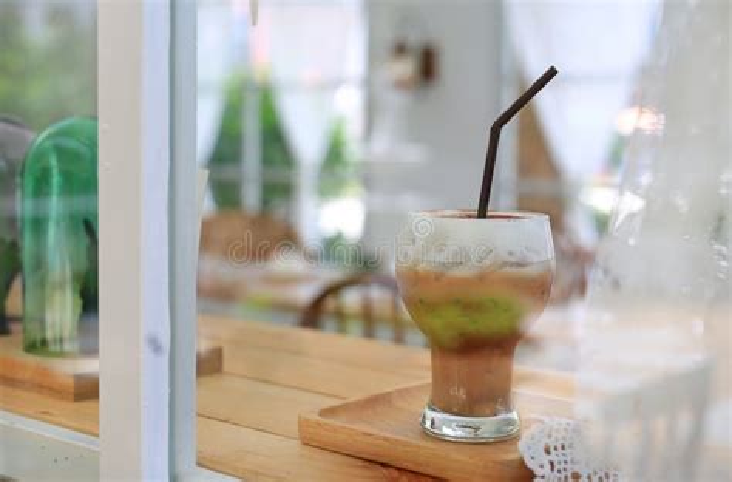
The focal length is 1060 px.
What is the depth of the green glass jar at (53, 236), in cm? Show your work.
Endpoints: (60, 120), (59, 356)
Actual span ≈ 22.9 cm
Span in pixels = √((60 - 59)² + (356 - 120)²) = 236 px
Depth = focal length × actual span / span in pixels = 1060 × 22.9 / 236 = 102.9 cm
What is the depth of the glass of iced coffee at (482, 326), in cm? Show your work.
Endpoints: (472, 209), (472, 443)
Actual span ≈ 16.6 cm
Span in pixels = 443 - 209 = 234 px
Depth = focal length × actual span / span in pixels = 1060 × 16.6 / 234 = 75.2 cm
